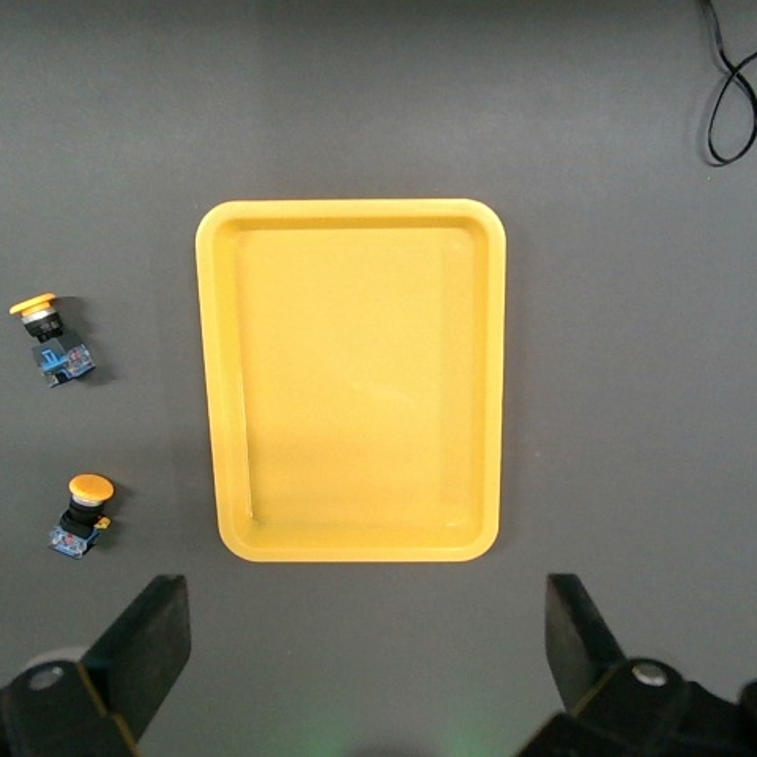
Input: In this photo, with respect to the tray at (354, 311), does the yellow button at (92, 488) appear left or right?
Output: left
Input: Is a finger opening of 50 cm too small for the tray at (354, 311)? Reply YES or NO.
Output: NO
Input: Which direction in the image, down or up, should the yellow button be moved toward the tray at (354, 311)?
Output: up
